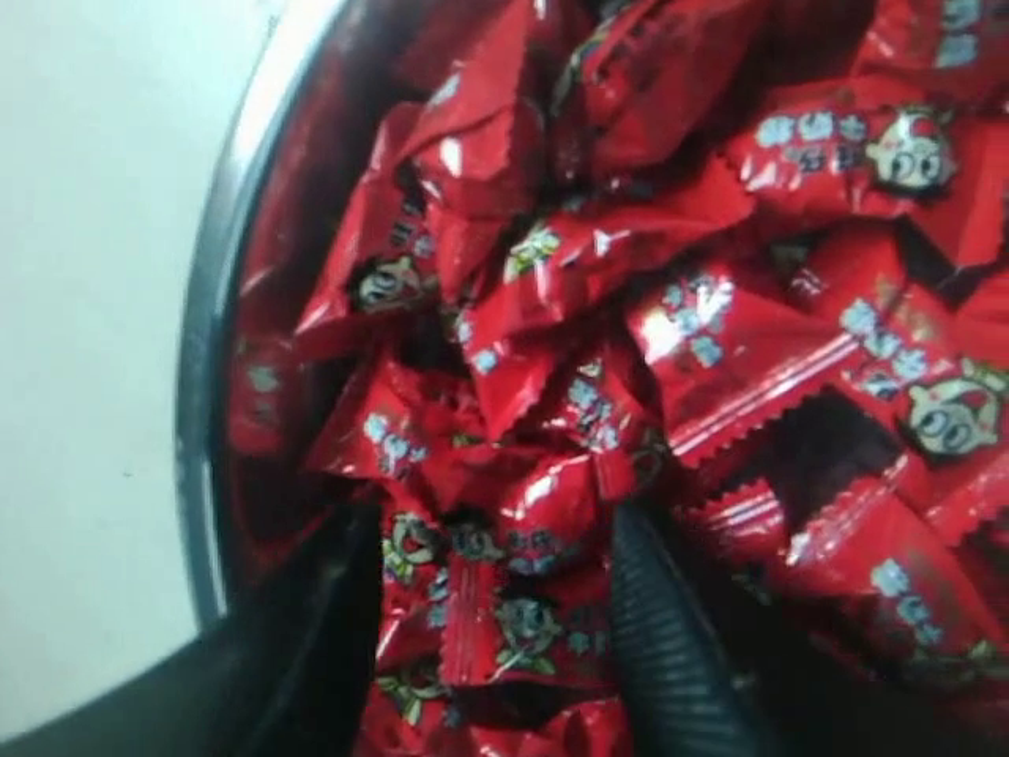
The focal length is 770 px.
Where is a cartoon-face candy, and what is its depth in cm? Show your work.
Pixel: (912, 156)
Edge pixels: (894, 117), (925, 190)
Apparent size = sqrt((925 - 894)^2 + (190 - 117)^2) = 79 px
Real size: about 1.0 cm
Depth = focal length * real size / apparent size = 770 * 1.0 / 79 = 9.7 cm
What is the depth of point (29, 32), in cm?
18.4
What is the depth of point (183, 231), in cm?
17.5
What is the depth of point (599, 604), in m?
0.131
